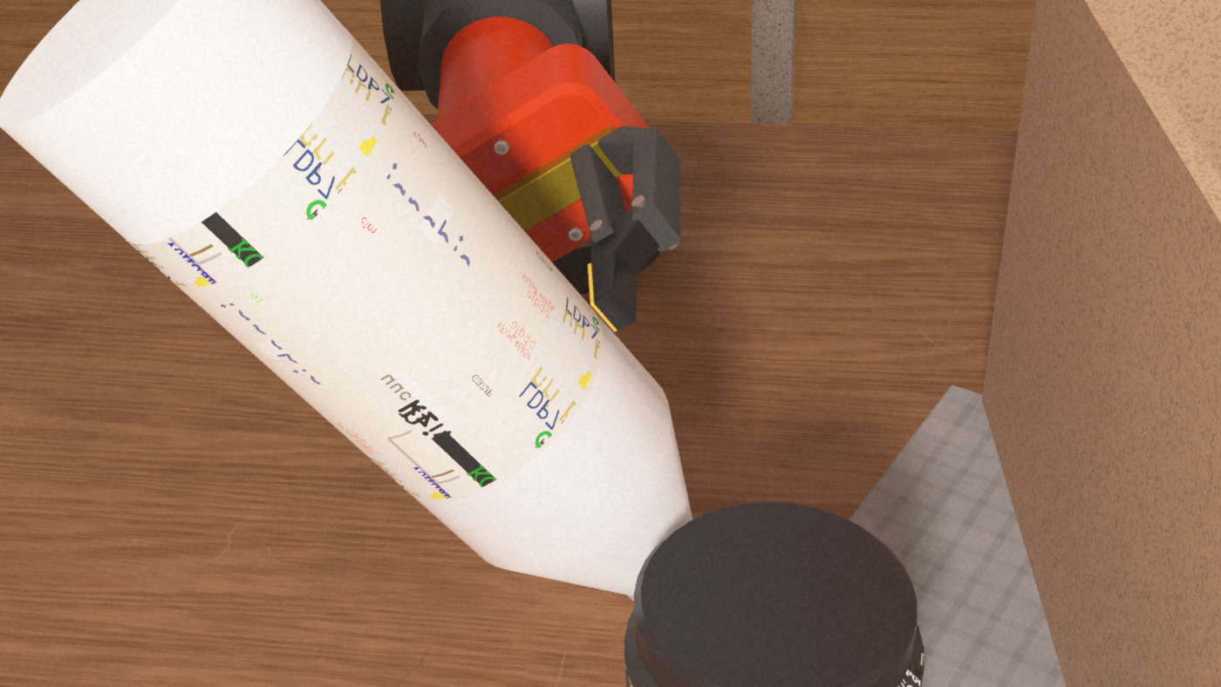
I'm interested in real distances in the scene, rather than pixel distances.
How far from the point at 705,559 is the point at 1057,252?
211 mm

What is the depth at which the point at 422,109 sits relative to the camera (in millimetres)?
2631

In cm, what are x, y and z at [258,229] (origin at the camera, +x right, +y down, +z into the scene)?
(-8.2, -2.7, 33.3)

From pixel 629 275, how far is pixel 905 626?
5.07 inches

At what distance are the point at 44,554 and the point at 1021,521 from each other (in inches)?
16.13

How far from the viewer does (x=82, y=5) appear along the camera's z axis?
0.362 m

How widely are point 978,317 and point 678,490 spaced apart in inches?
12.97

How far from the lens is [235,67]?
0.318 m

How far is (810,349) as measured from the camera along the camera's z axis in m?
0.699

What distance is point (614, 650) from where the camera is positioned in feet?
1.797

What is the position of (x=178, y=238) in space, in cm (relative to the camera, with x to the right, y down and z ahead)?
(-10.1, -2.5, 33.5)

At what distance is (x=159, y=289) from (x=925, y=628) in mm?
448

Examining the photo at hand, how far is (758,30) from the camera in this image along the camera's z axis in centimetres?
196.6

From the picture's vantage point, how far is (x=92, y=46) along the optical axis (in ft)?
1.070

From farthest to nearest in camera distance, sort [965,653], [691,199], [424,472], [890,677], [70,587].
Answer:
[691,199], [70,587], [965,653], [424,472], [890,677]

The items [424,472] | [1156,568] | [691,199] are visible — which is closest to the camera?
[424,472]

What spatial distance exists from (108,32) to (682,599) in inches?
7.93

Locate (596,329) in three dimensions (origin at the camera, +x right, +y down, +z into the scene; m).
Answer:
(-0.004, -0.004, 0.405)

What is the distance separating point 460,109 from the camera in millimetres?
494

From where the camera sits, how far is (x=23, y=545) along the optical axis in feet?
2.004

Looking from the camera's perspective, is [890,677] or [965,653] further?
[965,653]

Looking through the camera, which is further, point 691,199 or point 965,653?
point 691,199
